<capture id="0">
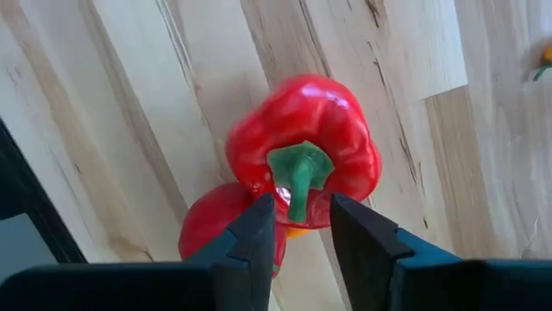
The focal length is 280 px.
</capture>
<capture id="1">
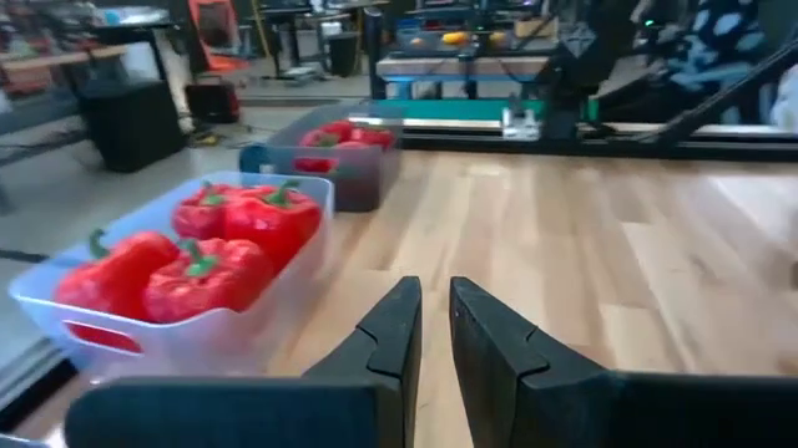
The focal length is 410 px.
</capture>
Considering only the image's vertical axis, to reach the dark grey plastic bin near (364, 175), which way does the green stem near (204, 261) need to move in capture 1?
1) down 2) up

2)

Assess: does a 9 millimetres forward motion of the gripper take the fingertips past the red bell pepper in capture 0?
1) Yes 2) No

2)

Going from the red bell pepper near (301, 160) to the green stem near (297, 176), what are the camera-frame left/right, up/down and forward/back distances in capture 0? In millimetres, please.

Left by 2 millimetres, down by 7 millimetres, back by 2 millimetres

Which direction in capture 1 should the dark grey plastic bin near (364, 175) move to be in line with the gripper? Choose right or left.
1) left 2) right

2)

